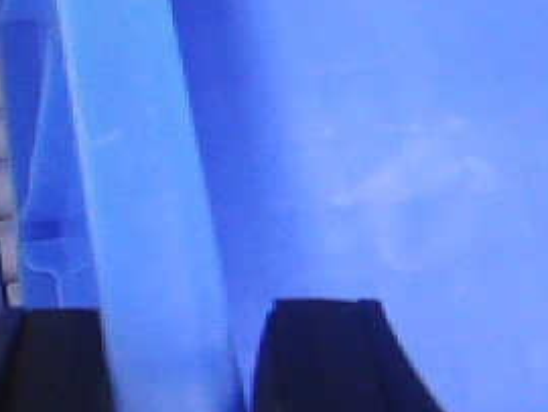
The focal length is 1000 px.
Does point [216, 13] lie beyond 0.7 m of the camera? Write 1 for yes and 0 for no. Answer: 0
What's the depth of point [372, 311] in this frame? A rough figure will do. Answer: 0.11 m
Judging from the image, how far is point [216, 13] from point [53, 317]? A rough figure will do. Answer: 0.22 m
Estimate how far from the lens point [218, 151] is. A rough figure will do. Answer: 0.32 m
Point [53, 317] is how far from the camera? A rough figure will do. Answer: 0.11 m
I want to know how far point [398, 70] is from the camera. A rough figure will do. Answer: 0.32 m
